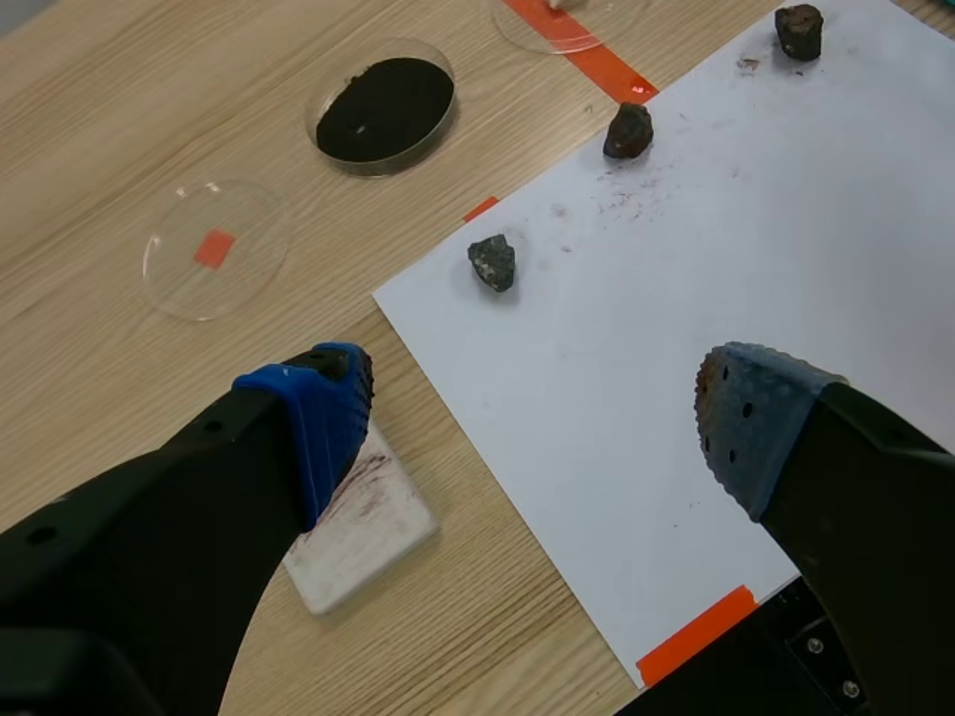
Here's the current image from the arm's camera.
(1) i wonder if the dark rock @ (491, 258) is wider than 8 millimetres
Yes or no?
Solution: yes
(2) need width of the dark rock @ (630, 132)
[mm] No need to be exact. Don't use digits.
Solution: twenty-three millimetres
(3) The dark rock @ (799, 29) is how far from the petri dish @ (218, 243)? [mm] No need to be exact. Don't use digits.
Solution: three hundred twenty-two millimetres
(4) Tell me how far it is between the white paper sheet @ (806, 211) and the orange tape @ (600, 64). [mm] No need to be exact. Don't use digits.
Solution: one hundred thirty-eight millimetres
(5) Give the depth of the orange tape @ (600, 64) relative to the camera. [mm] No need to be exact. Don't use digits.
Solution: three hundred twenty-one millimetres
